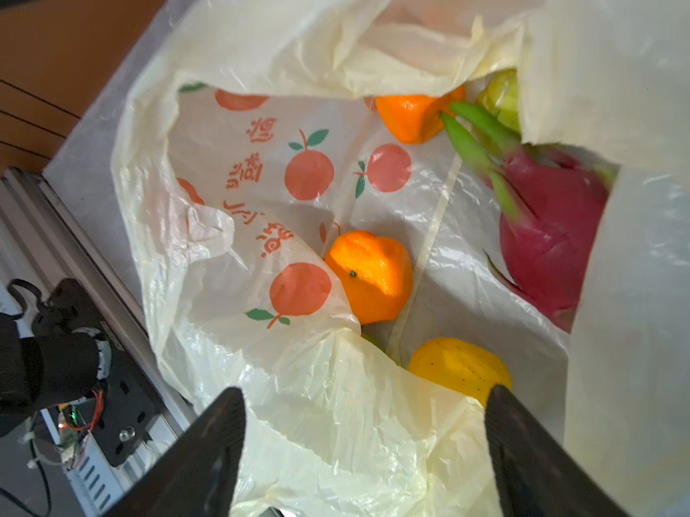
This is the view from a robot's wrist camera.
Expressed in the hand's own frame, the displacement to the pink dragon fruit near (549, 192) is 11.0 cm to the right, 1.2 cm up and 12.2 cm forward.
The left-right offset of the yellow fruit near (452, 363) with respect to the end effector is 5.4 cm to the right.
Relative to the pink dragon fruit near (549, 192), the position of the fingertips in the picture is lower.
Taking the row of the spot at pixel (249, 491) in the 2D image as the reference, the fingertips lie above it.
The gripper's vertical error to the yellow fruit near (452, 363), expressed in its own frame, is 8.2 cm down.
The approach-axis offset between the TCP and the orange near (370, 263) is 14.4 cm.
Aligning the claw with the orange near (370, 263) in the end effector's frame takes 0.2 cm to the right and 5.2 cm down.
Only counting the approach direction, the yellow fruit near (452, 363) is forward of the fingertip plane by 8.5 cm.
